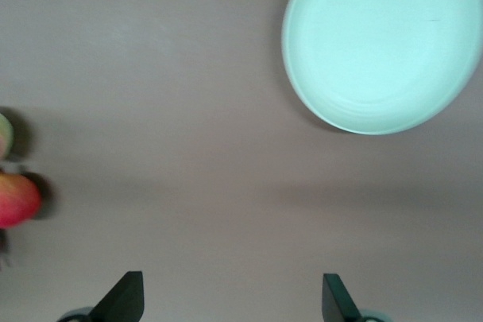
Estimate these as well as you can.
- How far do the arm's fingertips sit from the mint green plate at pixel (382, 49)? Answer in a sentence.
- I estimate 0.341 m.
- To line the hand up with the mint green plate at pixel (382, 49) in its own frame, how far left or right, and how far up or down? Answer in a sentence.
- Shift 0.169 m to the right and 0.180 m up.
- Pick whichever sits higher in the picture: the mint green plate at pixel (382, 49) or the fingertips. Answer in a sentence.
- The mint green plate at pixel (382, 49) is higher in the picture.
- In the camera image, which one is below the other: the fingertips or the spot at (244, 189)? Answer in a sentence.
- The fingertips appear below the spot at (244, 189) in the camera image.
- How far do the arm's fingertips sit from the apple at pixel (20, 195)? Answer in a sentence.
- I estimate 0.415 m.
